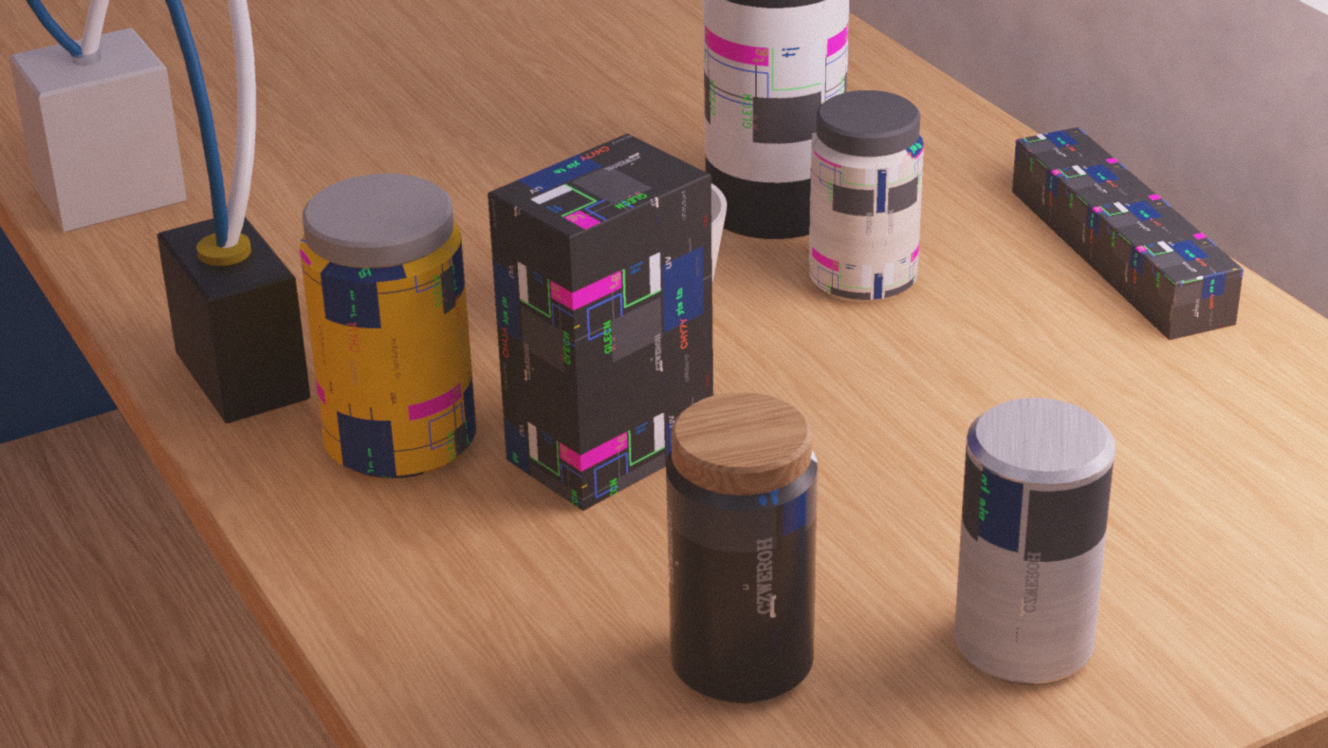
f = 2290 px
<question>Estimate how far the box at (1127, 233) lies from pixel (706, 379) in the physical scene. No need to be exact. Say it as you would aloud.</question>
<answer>one foot</answer>
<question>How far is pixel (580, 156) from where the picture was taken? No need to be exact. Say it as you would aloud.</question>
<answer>four feet</answer>
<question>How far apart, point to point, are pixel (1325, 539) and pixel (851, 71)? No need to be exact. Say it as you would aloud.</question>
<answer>two feet</answer>
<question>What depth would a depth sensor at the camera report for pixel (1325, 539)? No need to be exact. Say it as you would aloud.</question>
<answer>four feet</answer>
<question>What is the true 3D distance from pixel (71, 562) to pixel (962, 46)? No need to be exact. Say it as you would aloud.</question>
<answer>four feet</answer>
